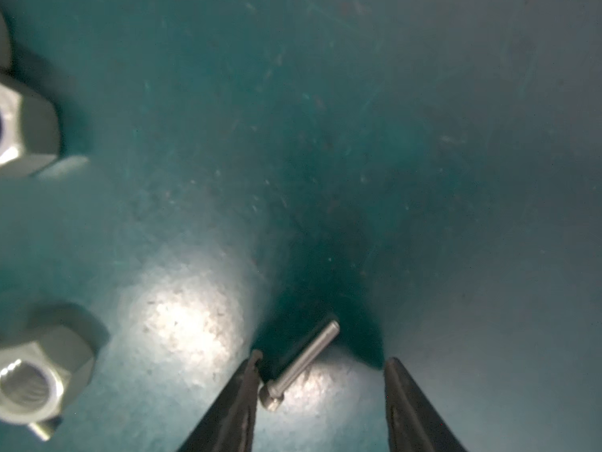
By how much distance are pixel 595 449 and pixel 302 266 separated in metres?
0.15

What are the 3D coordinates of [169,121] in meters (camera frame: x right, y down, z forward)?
(-0.040, -0.030, 0.086)

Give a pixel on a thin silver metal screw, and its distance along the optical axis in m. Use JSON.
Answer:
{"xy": [303, 361], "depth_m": 0.096}

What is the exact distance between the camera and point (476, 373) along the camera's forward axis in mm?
102

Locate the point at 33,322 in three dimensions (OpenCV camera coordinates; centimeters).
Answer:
(-9.0, 3.0, 9.7)

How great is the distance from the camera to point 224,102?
0.278 feet

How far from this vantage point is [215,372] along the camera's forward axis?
10.1 centimetres

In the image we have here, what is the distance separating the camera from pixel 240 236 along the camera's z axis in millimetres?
92

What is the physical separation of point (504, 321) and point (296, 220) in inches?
3.44

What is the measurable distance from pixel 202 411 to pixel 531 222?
137 mm

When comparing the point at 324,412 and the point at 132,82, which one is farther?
the point at 324,412

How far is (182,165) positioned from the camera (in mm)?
88

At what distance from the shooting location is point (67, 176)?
0.290 feet

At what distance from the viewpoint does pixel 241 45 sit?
82 millimetres

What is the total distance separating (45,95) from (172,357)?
0.286ft

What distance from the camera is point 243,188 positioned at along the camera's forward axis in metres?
0.09
